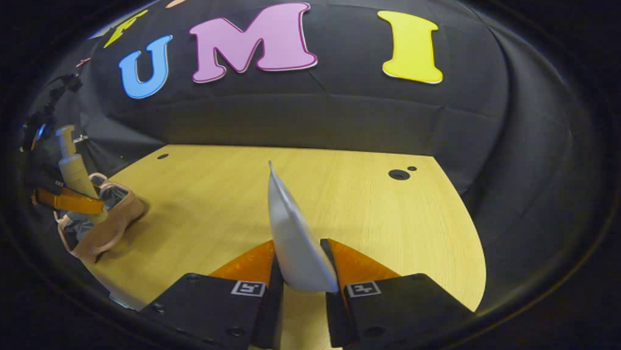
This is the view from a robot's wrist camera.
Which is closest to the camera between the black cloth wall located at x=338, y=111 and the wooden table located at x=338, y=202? It's the wooden table.
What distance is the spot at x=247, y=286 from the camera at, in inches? Roughly 2.6 inches from the viewpoint.
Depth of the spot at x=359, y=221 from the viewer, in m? The camera is 0.294 metres from the spot at x=359, y=221.
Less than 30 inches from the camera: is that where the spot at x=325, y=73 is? Yes.
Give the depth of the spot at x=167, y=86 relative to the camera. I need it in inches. Its depth is about 17.0 inches.
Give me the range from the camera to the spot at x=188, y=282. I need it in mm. Looks like 58 millimetres.
